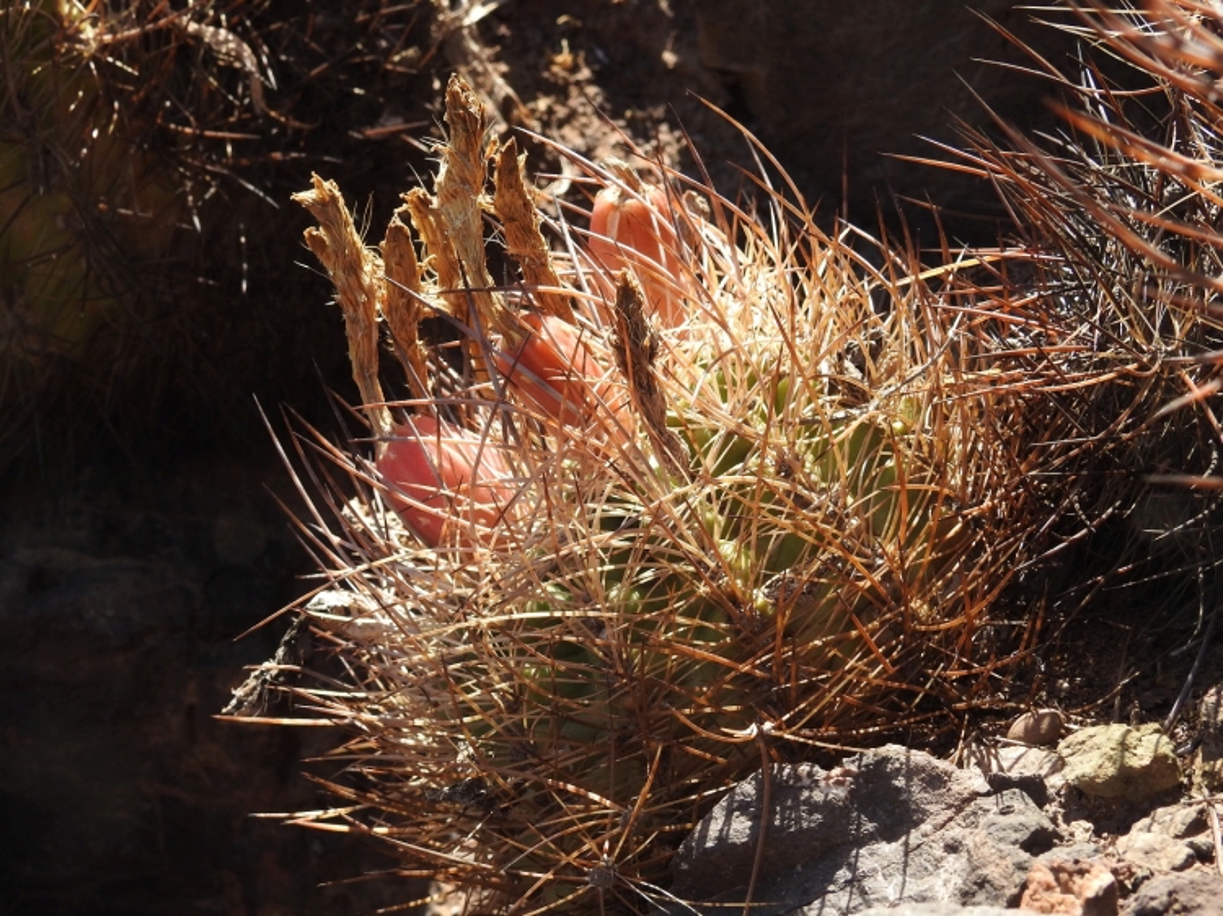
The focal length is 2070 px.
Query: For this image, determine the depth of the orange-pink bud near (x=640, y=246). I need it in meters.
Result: 0.459 meters.
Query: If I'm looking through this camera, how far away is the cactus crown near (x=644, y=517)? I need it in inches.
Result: 15.4 inches.
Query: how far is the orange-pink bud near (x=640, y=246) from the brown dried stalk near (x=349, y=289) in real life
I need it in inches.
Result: 2.9 inches.
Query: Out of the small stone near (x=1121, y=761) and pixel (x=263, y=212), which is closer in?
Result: The small stone near (x=1121, y=761).
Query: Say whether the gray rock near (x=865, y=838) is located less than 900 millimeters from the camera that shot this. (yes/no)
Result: Yes.
